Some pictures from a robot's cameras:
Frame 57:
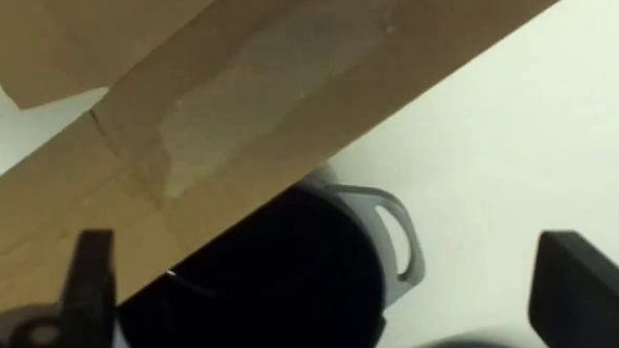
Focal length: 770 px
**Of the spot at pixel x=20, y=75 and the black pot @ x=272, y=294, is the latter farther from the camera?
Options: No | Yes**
Yes

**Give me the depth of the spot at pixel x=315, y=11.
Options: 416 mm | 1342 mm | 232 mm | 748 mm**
232 mm

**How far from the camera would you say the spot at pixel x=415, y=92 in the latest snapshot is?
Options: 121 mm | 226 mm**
226 mm

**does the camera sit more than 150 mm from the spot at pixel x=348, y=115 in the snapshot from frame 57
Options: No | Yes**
Yes

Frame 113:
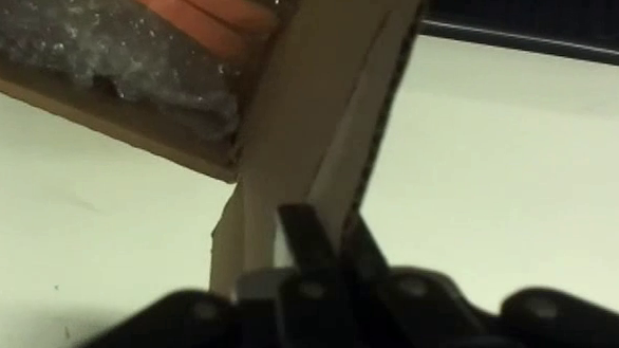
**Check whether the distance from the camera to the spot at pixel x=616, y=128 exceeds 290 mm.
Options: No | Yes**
Yes

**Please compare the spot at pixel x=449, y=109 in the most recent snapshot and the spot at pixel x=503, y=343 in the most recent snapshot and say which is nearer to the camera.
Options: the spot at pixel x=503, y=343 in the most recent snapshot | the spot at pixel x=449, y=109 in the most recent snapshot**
the spot at pixel x=503, y=343 in the most recent snapshot

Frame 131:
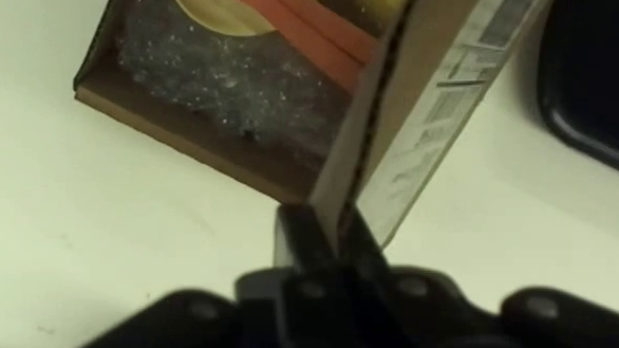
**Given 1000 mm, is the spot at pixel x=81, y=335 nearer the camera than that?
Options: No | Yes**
Yes

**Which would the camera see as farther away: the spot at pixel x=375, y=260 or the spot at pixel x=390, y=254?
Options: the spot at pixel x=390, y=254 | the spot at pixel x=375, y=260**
the spot at pixel x=390, y=254

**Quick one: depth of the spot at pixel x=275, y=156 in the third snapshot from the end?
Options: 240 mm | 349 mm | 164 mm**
240 mm

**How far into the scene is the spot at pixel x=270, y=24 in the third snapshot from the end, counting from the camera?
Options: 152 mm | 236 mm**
236 mm

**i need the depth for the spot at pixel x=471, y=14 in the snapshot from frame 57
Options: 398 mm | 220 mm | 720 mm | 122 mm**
220 mm

